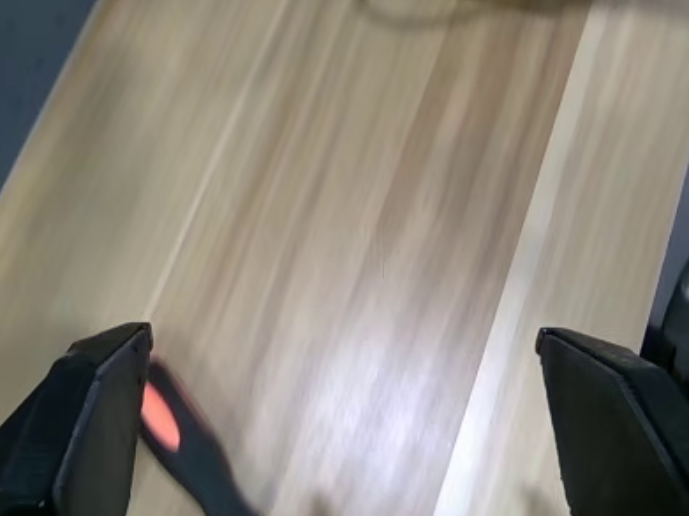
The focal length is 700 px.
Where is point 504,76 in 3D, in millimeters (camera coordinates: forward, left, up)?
(310, -68, 78)

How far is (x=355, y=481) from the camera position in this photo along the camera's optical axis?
254 millimetres

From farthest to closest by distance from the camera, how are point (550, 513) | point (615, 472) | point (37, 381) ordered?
1. point (37, 381)
2. point (550, 513)
3. point (615, 472)

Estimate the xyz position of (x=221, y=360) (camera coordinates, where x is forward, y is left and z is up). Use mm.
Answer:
(280, 51, -42)

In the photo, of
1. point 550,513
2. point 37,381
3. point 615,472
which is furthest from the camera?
point 37,381

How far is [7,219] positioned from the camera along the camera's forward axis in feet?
1.051

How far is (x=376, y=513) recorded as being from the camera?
0.817 feet

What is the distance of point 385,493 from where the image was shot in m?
0.251

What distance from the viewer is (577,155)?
0.291 m

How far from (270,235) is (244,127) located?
0.056 meters

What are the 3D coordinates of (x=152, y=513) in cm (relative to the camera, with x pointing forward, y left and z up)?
(26.0, 7.6, -10.0)

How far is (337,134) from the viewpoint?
0.311 metres

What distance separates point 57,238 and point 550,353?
257 mm

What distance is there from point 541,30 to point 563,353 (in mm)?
236

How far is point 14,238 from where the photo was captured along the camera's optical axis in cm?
31.6

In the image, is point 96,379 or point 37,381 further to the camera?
point 37,381

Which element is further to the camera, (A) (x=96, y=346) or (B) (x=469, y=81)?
(B) (x=469, y=81)

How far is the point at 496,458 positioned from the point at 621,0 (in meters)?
0.205

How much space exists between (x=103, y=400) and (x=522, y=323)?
199mm

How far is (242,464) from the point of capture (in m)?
0.263

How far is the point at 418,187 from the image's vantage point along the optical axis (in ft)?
0.971

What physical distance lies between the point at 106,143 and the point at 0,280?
8.1cm

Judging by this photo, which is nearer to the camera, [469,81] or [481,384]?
[481,384]
